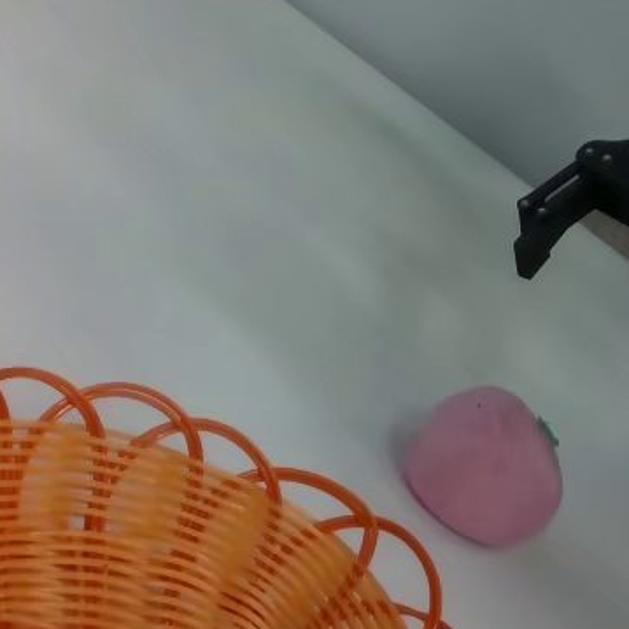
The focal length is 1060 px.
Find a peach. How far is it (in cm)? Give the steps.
Pixel: (482, 465)
Edge pixels: (440, 403), (533, 535)
Size in pixels = sqrt((533 - 440)^2 + (535 - 403)^2) = 161 px
Real size: about 6.0 cm
Depth = focal length * real size / size in pixels = 1060 * 6.0 / 161 = 39.5 cm
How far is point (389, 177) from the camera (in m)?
0.693
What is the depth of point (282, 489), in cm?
37.5
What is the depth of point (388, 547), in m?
0.380
